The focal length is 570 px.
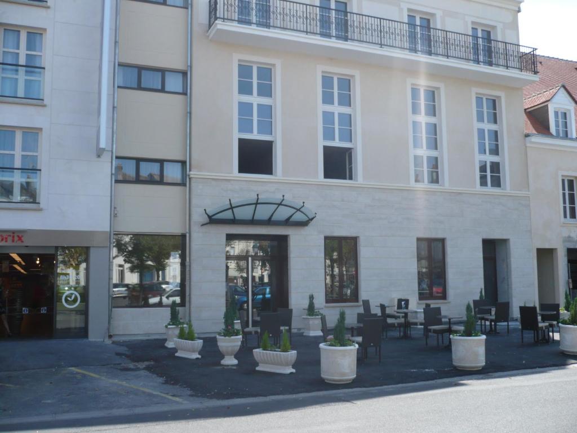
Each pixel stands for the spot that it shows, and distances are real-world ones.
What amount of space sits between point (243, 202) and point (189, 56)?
4.84 m

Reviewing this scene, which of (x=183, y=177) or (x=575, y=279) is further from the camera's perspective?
(x=575, y=279)

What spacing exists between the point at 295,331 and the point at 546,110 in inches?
576

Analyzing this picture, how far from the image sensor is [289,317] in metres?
14.8

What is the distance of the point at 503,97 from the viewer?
73.8 feet

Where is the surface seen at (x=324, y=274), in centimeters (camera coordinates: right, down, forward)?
(120, 193, 1886)

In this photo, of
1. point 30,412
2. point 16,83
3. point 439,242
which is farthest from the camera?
point 439,242

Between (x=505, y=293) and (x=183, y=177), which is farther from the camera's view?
(x=505, y=293)

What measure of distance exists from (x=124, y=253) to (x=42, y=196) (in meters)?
2.73

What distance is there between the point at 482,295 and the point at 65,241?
1292 centimetres

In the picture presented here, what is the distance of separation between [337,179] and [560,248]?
10123 mm

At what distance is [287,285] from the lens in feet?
60.7

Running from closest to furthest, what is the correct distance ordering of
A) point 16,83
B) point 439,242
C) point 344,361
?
point 344,361, point 16,83, point 439,242

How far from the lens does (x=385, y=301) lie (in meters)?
19.6

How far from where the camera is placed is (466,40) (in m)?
22.0

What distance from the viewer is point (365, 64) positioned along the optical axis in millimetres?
20172

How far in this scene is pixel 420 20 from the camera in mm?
21812

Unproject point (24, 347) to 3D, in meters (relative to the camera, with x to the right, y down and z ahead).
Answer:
(-6.62, 3.27, 14.29)

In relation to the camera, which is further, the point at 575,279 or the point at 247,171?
the point at 575,279

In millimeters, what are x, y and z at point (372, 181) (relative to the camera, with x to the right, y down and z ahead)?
(2927, -1224, 19797)

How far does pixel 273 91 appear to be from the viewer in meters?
18.9

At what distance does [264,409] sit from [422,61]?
1532 cm

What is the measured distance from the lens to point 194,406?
28.6ft
